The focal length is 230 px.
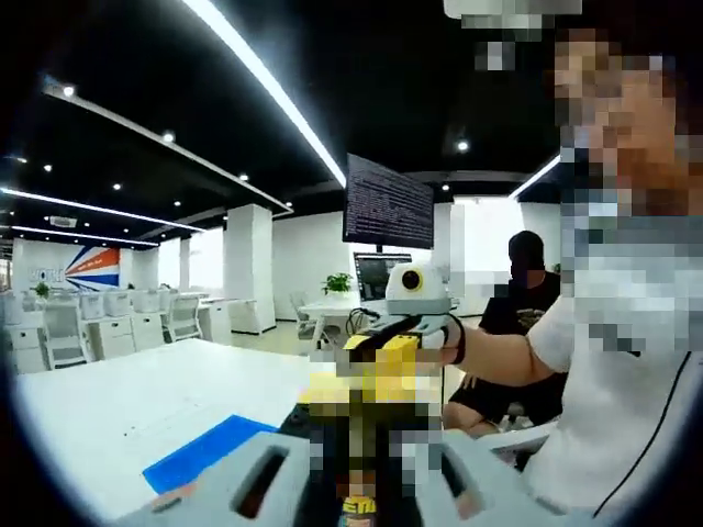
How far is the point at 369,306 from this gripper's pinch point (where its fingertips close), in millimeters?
810

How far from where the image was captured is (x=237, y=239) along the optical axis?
4077mm

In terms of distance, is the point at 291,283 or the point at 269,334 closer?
the point at 269,334

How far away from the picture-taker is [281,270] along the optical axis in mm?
4996

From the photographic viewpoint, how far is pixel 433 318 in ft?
0.83

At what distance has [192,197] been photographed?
3.54m

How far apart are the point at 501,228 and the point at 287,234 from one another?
4752 millimetres

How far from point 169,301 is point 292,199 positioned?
325.1cm

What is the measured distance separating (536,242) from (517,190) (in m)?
3.97

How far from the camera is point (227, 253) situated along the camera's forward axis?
411.3 cm

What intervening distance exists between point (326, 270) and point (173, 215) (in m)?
4.08

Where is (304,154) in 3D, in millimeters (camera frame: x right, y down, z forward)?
(-783, -1643, 2991)

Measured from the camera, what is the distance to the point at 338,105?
6.793ft

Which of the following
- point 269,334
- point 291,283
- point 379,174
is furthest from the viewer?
point 291,283

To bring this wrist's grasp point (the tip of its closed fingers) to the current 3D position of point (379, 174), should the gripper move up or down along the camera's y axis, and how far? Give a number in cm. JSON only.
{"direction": "up", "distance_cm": 45.6}

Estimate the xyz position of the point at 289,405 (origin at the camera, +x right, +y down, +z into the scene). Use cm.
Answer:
(-17.0, 33.5, 47.6)

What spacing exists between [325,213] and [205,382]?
474.3 cm

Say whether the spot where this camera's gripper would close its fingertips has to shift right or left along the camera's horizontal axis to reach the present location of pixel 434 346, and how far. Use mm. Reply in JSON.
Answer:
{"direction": "right", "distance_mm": 80}

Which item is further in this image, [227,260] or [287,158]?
[227,260]

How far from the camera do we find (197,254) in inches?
196.23

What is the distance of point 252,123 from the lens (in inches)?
84.67

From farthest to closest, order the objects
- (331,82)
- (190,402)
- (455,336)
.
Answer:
(331,82)
(190,402)
(455,336)

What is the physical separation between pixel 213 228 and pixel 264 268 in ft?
7.22

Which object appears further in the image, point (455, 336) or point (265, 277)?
point (265, 277)

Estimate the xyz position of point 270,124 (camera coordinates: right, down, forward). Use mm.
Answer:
(-1062, -1726, 2248)

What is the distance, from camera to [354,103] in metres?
2.04

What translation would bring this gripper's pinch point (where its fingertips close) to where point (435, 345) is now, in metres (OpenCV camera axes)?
(0.082, 0.029, 0.097)
